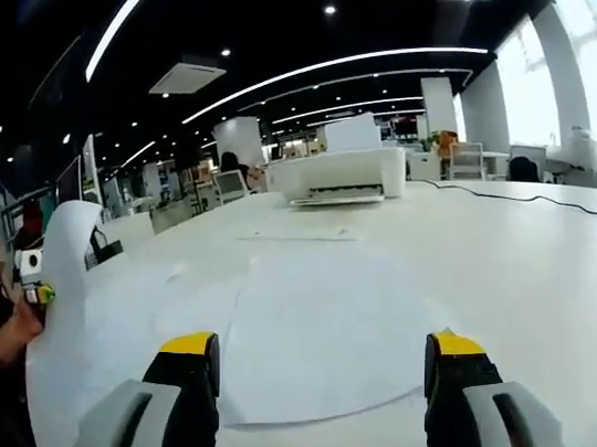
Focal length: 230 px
Pixel (480, 238) to the white desktop printer at (337, 173), how far? Roughly is fine.
Measured point to point, pixel (480, 238) and the white desktop printer at (337, 173) are 48cm apart.

Which is the closer of the two, the white desktop printer at (337, 173) or pixel (480, 238)?
Looking at the white desktop printer at (337, 173) and pixel (480, 238), the camera sits closer to pixel (480, 238).

Identify the one closer to the camera: pixel (514, 268) or pixel (339, 109).
Of pixel (339, 109) and pixel (514, 268), the one nearer the lens is pixel (514, 268).

how far pixel (514, 268) from pixel (339, 109)
Roughly is fine.
Going straight from pixel (514, 268) to pixel (339, 109) covers 593cm.

